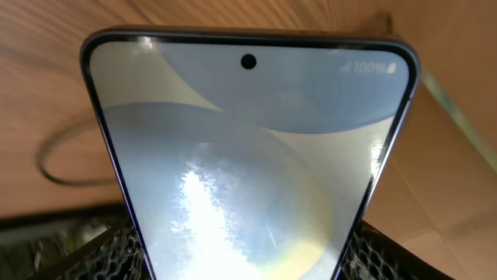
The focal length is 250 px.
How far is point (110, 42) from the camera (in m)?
0.056
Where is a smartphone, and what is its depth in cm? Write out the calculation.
Position in the image: (248, 171)
Endpoints: (109, 151), (385, 162)
Size in the image = √((385 − 109)² + (162 − 151)²) = 276 px
True size ≈ 7.7 cm
Distance from the camera = focal length × true size / size in the image = 250 × 7.7 / 276 = 7.0 cm
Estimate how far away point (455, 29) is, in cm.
51.6
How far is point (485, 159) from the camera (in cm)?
75.3
